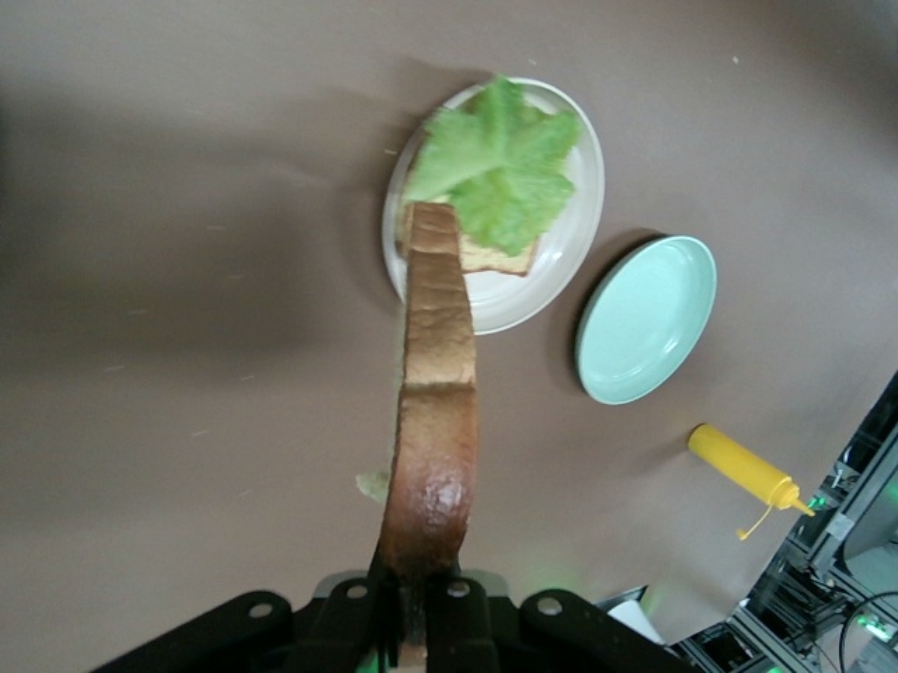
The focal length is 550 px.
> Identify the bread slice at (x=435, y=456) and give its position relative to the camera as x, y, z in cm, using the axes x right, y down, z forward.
[-0.4, 2.7, 12.7]
